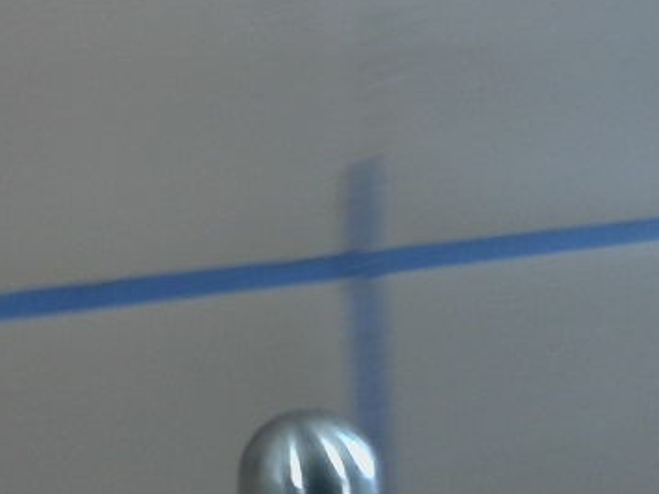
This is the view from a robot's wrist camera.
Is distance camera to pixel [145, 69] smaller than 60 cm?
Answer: Yes.
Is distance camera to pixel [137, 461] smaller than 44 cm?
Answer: Yes.
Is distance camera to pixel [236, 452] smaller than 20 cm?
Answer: No.
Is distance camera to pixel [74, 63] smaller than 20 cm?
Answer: No.
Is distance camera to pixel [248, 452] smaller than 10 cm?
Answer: No.
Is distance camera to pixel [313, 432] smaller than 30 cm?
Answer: Yes.
